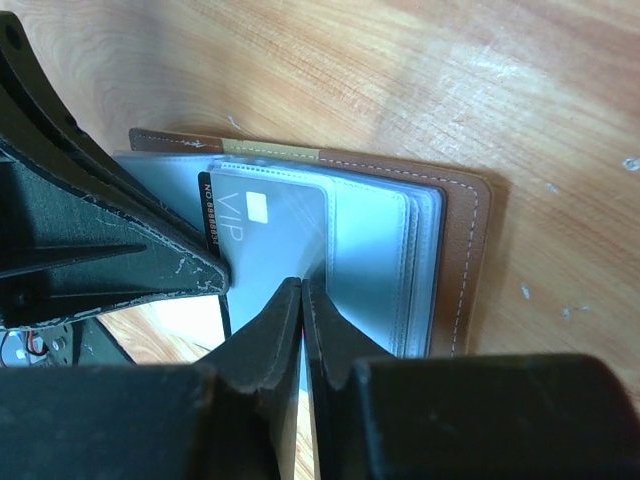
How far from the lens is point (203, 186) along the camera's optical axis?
160mm

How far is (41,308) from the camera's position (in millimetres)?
154

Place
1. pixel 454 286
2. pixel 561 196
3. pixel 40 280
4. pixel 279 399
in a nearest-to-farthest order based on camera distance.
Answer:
pixel 279 399, pixel 561 196, pixel 454 286, pixel 40 280

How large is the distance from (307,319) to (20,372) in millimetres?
82

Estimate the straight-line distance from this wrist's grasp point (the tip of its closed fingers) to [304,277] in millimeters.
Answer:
6

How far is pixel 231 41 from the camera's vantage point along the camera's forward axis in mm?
153

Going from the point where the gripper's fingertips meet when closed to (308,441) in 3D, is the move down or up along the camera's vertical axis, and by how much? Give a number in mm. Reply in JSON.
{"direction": "down", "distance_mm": 76}

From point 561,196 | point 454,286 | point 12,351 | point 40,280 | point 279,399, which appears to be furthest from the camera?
point 12,351

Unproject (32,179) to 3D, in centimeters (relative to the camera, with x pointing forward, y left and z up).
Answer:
(13.6, 9.3, 2.0)

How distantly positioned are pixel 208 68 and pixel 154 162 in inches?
1.66

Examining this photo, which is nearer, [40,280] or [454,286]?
[454,286]

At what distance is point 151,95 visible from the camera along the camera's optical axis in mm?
190

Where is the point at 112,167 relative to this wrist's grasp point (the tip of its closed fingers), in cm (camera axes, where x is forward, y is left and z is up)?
(0.7, 6.7, 4.4)

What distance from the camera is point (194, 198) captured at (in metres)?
0.17

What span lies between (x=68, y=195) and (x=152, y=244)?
0.105ft

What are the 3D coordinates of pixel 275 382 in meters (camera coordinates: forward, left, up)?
(0.064, 0.007, -0.021)

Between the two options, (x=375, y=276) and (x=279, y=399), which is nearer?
(x=279, y=399)

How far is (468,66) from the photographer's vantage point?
10.9cm

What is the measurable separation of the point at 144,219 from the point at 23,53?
69 millimetres

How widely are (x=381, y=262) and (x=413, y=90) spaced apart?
0.165 ft

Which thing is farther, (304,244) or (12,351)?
(12,351)

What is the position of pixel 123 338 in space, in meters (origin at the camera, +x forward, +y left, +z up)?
(0.287, 0.134, -0.067)

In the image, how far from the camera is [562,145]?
10.2 cm

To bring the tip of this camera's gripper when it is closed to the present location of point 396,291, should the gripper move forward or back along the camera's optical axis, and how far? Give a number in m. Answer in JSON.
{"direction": "back", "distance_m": 0.018}

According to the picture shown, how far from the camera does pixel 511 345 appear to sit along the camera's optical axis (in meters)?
0.12

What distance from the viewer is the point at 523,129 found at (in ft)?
0.35
